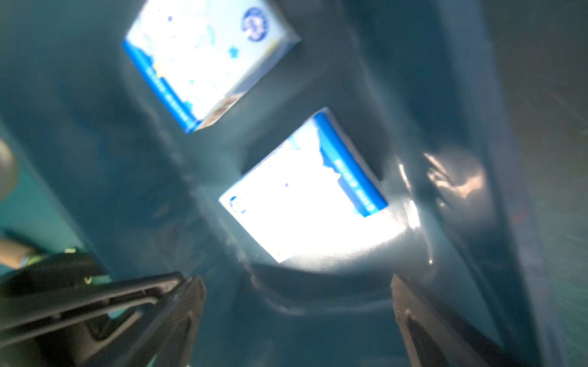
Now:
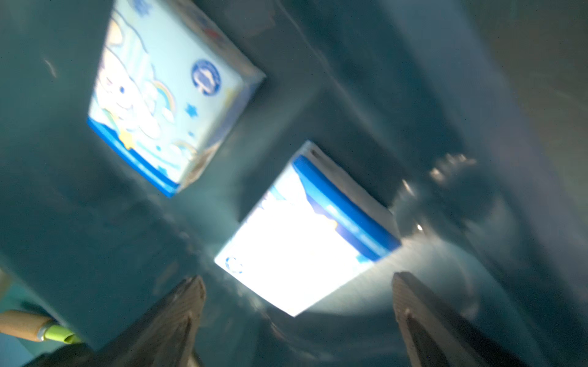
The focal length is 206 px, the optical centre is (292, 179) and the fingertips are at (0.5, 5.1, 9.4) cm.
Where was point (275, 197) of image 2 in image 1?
[291, 146]
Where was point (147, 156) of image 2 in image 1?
[177, 87]
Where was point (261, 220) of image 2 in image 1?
[273, 165]
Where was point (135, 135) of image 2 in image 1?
[170, 65]
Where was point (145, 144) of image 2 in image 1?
[179, 75]
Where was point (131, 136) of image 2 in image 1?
[166, 66]
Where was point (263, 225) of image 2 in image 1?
[274, 170]
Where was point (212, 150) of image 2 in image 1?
[235, 98]
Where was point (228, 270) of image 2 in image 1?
[230, 210]
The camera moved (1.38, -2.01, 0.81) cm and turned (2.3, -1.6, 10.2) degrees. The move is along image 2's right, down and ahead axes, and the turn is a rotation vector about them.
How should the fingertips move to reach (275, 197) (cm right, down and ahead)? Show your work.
Same point in image 1: (291, 146)
Lens distortion: small, but non-square pixels can throw off triangulation
Depth ≈ 9.5 cm
Right of the camera = (x - centre x) * depth / focal length = (275 - 292) * 9.5 / 206 = -0.8 cm
Down from the camera = (y - centre y) * depth / focal length = (197 - 179) * 9.5 / 206 = 0.8 cm
Offset = (right, down, depth) - fingertips = (-0.8, 0.8, 9.5) - (0.5, 5.1, 9.4) = (-1.3, -4.3, 0.1) cm
Between the fingers? no
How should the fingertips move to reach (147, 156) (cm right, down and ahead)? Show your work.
Same point in image 1: (177, 87)
Lens distortion: small, but non-square pixels can throw off triangulation
Depth ≈ 10.2 cm
Right of the camera = (x - centre x) * depth / focal length = (147 - 292) * 10.2 / 206 = -7.2 cm
Down from the camera = (y - centre y) * depth / focal length = (156 - 179) * 10.2 / 206 = -1.1 cm
Offset = (right, down, depth) - fingertips = (-7.2, -1.1, 10.2) - (0.5, 5.1, 9.4) = (-7.7, -6.2, 0.8) cm
Between the fingers? no
